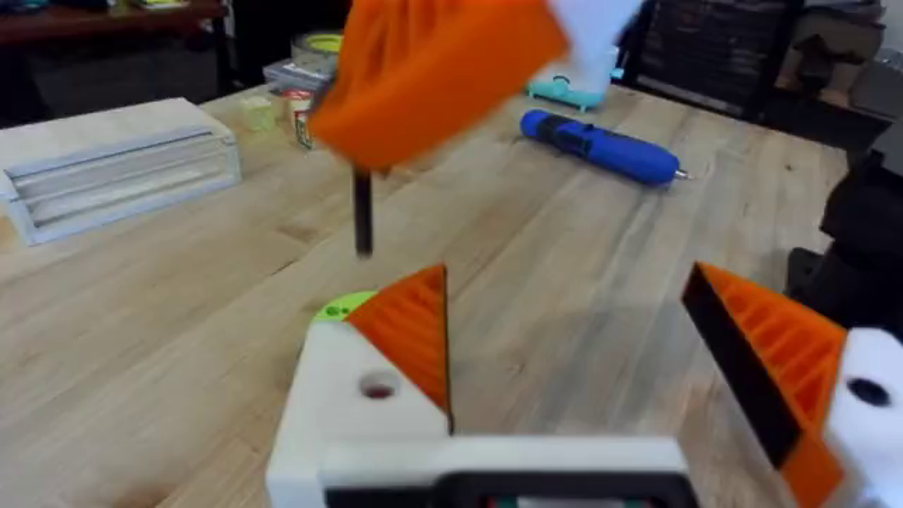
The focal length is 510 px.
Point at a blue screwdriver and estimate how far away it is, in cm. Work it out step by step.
Position in the image: (622, 154)
Edges: (524, 115), (687, 179)
Apparent size = √((687 - 524)² + (179 - 115)²) = 175 px
Physical size ≈ 22.1 cm
Depth = focal length · physical size / apparent size = 510 · 22.1 / 175 = 64.4 cm
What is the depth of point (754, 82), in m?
1.519
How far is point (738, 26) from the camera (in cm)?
148.6
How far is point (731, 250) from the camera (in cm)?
53.0
